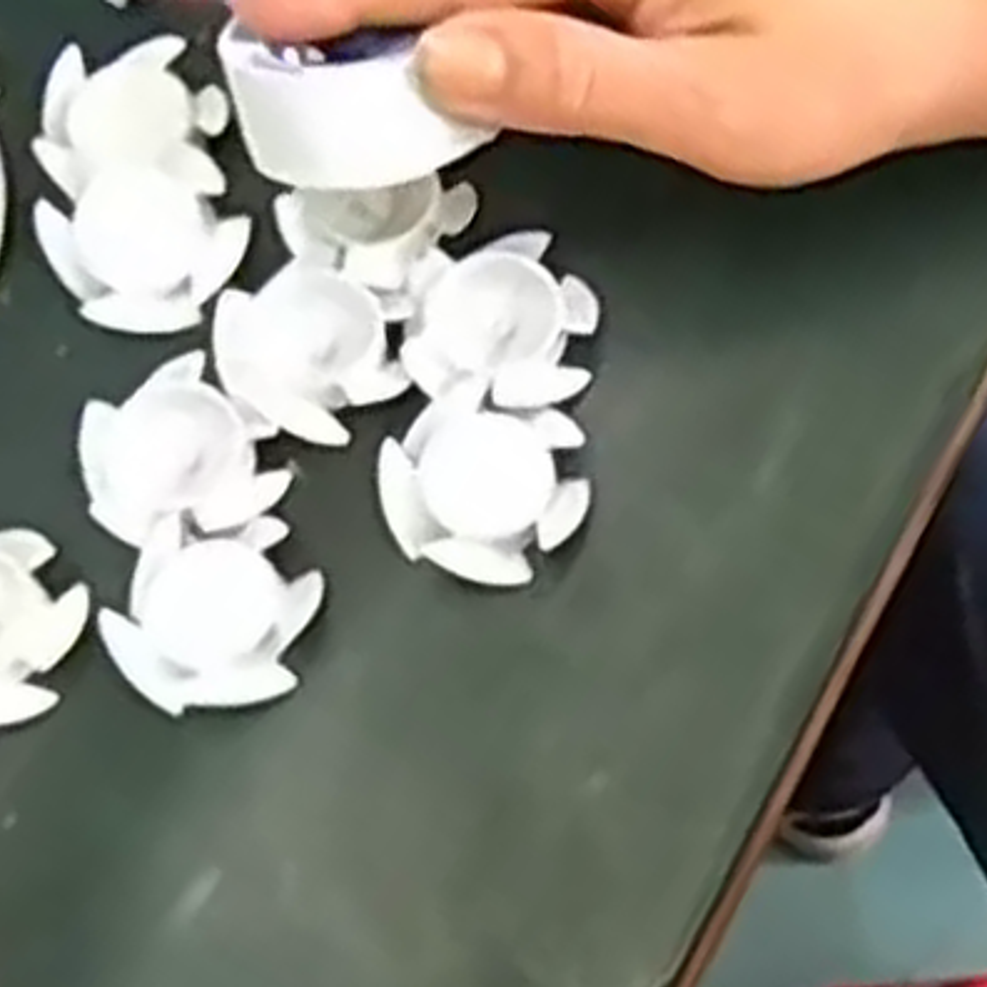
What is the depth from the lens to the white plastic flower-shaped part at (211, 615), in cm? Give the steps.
Edges: (96, 616), (317, 615)
Physical span across the view: about 4.4 cm
Span in pixels = sqrt((317 - 96)^2 + (616 - 615)^2) = 221 px
Focal length: about 1660 px
Distance from the camera = focal length * physical span / span in pixels = 1660 * 4.4 / 221 = 33.0 cm
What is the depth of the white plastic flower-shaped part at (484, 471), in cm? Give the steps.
Edges: (377, 483), (590, 485)
Physical span across the view: about 4.4 cm
Span in pixels = sqrt((590 - 377)^2 + (485 - 483)^2) = 213 px
Distance from the camera = focal length * physical span / span in pixels = 1660 * 4.4 / 213 = 34.3 cm
